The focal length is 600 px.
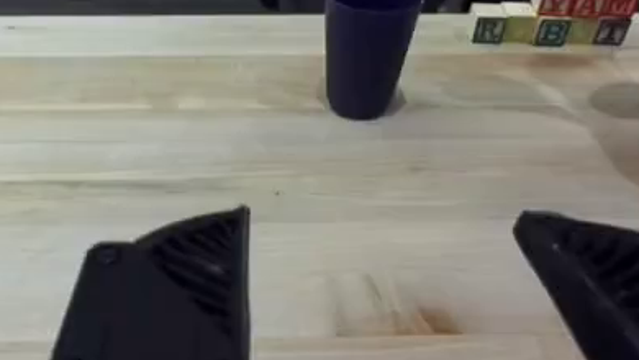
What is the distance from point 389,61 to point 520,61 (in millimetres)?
184

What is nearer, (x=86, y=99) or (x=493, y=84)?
(x=86, y=99)

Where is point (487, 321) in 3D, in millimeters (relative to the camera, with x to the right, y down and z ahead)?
(100, 85, 375)

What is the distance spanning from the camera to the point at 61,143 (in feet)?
1.527

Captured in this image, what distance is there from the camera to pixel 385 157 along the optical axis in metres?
0.479

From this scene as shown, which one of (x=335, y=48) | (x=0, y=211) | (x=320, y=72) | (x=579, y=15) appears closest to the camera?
(x=0, y=211)

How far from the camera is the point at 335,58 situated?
0.481 meters

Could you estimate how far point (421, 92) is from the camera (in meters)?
0.549

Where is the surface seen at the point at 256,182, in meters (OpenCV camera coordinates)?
(-0.048, 0.002, 0.448)

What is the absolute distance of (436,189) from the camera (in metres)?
0.456

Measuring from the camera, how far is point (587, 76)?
22.97 inches

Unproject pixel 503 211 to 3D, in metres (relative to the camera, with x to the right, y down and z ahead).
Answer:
(0.130, 0.023, 0.444)

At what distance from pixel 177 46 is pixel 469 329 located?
386 mm

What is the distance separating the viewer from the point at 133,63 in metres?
0.558

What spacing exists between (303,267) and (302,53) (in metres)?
0.264

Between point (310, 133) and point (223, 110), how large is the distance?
0.080 metres

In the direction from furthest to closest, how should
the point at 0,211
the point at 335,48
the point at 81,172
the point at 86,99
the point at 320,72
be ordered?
the point at 320,72
the point at 86,99
the point at 335,48
the point at 81,172
the point at 0,211

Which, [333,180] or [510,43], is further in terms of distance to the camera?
[510,43]

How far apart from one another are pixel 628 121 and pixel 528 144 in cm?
9.9

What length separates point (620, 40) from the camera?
634 millimetres

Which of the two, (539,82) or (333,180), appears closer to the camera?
(333,180)

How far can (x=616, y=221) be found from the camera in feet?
1.460

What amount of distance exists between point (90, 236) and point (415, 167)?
247 mm
